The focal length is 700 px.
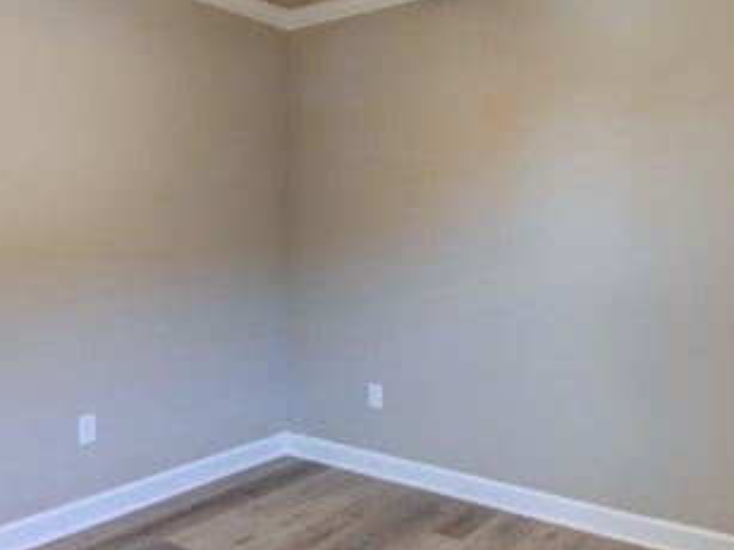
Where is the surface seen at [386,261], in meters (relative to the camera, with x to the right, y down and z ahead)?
(0.08, -0.07, 3.59)

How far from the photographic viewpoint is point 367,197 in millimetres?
3639

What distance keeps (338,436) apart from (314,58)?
2.07 meters

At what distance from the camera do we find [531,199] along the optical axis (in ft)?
10.3

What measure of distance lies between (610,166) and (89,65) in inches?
87.4

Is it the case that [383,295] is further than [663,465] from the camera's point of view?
Yes

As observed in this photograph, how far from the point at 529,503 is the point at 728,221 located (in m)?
1.44

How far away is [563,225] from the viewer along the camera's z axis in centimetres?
306

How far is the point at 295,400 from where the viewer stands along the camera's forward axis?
3988 mm

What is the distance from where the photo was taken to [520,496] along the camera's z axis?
128 inches

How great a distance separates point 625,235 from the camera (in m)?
2.93

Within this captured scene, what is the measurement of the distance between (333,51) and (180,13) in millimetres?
861

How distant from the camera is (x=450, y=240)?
337 centimetres

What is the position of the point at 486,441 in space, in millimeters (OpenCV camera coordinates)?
(534, 757, 3331)

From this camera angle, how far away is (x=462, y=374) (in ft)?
11.1

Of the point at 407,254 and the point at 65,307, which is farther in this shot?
the point at 407,254

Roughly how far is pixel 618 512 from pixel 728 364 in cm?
75

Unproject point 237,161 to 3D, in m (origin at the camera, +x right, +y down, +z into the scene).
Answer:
(-0.69, -0.60, 3.65)

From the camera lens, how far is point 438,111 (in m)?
3.38

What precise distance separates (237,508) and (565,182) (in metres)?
2.04
